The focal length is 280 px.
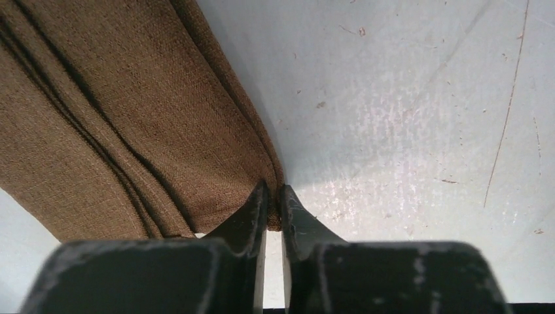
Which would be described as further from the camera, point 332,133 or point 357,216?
point 357,216

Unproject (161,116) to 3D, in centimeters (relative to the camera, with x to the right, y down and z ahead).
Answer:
(-5.5, -2.0, 13.1)

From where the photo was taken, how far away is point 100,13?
111 millimetres

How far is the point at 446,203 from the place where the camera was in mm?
147

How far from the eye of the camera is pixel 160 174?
0.15m

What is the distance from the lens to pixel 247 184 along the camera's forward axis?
14.8cm

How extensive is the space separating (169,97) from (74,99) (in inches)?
1.78

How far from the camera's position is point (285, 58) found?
4.53 inches

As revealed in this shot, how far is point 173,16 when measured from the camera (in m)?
0.11

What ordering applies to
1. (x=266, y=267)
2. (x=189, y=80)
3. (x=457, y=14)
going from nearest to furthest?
(x=266, y=267), (x=457, y=14), (x=189, y=80)

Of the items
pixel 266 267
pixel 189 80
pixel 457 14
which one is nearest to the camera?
pixel 266 267

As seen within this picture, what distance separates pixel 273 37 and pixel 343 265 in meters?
0.10

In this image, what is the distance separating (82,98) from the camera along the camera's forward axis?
0.417 ft

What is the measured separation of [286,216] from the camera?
10.1 cm

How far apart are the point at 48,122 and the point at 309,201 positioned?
13.7cm

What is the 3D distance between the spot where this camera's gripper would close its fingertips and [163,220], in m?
0.07

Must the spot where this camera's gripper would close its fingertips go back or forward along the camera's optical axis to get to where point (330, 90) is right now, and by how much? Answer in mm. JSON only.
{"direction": "back", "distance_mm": 29}

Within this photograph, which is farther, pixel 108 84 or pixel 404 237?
pixel 404 237

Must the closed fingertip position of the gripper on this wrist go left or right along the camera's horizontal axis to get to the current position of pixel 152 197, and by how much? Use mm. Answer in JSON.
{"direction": "left", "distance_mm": 69}

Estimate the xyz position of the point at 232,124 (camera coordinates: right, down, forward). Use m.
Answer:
(-0.022, -0.016, 0.131)

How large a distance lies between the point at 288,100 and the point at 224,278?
9.9 cm

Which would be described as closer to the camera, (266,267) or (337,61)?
(266,267)

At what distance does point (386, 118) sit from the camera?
0.12 metres

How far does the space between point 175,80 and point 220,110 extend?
0.02 metres

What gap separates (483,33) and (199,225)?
165 millimetres

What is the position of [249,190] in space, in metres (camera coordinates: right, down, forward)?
(-0.016, 0.017, 0.150)

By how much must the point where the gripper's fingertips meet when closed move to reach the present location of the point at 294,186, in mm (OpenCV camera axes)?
(10, -3, 3)
